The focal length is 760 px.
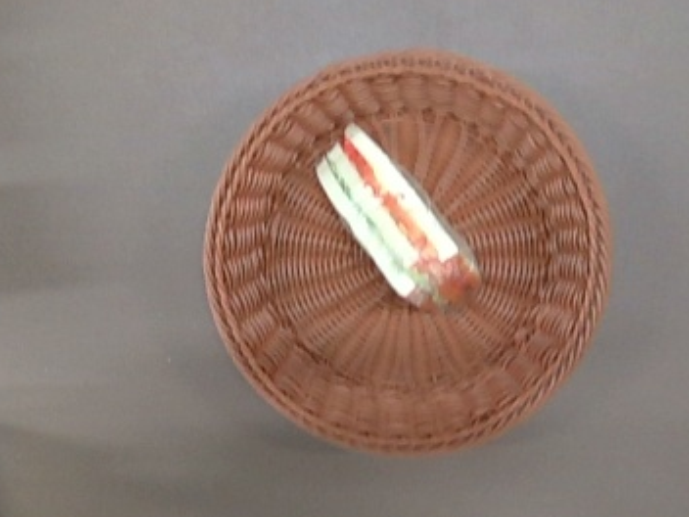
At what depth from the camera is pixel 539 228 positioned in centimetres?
57.9

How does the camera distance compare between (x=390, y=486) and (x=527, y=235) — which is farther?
(x=390, y=486)

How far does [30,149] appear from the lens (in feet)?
1.996

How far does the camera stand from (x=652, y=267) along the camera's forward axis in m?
0.592

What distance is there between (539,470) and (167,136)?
40.3 cm

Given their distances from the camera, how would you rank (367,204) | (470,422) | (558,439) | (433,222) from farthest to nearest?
(558,439), (470,422), (367,204), (433,222)

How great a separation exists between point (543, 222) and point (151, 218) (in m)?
0.306

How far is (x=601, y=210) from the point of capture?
531mm

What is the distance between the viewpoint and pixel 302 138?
1.866 feet

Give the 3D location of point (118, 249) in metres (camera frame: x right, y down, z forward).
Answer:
(-0.180, -0.006, 0.613)

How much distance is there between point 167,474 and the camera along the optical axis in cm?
63.2

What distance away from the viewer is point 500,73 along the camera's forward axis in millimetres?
527

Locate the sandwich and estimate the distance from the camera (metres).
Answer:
[398,214], 0.499 metres

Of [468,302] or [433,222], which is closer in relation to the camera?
[433,222]

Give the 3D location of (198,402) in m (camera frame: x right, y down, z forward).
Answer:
(-0.120, 0.119, 0.623)

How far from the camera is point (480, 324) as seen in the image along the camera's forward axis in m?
0.592

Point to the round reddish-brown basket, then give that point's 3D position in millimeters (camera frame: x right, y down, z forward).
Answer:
[263, 277], at (-63, 15, 594)

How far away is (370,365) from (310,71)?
9.14 inches

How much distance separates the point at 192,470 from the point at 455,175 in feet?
1.065
